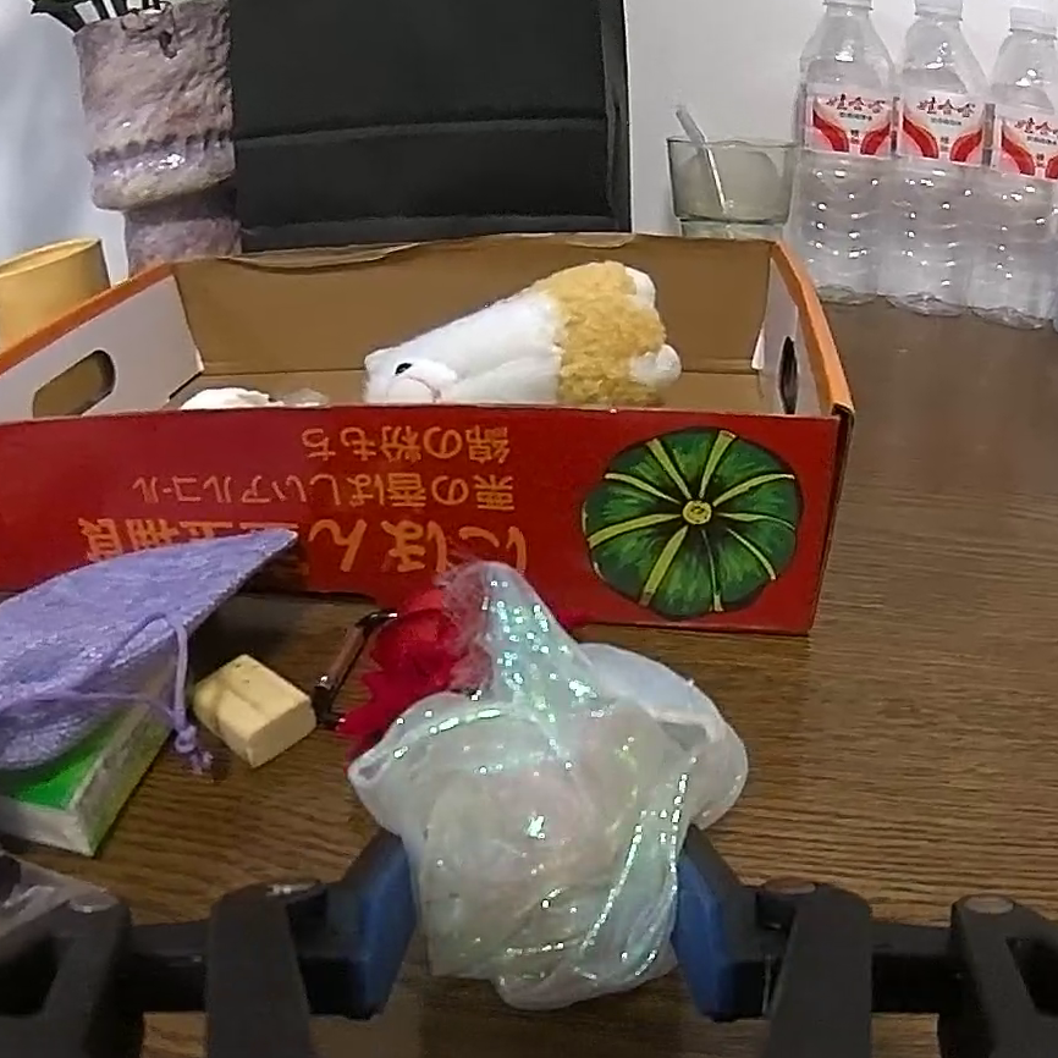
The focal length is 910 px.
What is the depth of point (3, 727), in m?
0.179
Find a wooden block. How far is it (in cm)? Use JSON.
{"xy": [257, 711], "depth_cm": 22.8}
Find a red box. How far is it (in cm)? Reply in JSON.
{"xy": [692, 513], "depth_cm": 24.2}
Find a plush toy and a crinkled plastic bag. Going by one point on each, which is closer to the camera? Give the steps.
Plush toy: at (583, 336), depth ~ 33.0 cm
Crinkled plastic bag: at (541, 805), depth ~ 12.7 cm
Depths: 12.7 < 33.0
Closer to the camera: crinkled plastic bag
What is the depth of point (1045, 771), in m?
0.213
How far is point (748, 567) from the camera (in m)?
0.250
